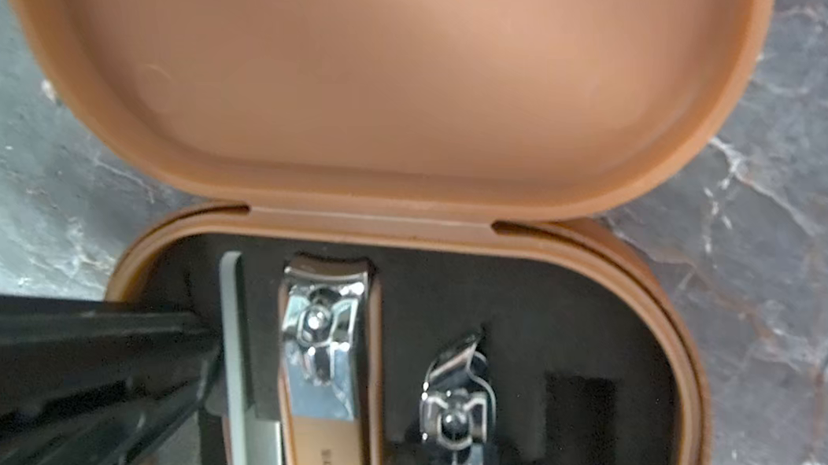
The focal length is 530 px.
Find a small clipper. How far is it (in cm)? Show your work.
Position in the image: (328, 319)
Opposite edges: (286, 452), (366, 454)
Size in pixels = √((366 - 286)² + (454 - 452)²) = 80 px
Physical size ≈ 1.6 cm
Depth = focal length × physical size / size in pixels = 530 × 1.6 / 80 = 10.6 cm
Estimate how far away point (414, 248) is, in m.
0.10
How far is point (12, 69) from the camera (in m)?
0.12
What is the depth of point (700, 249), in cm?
9.6
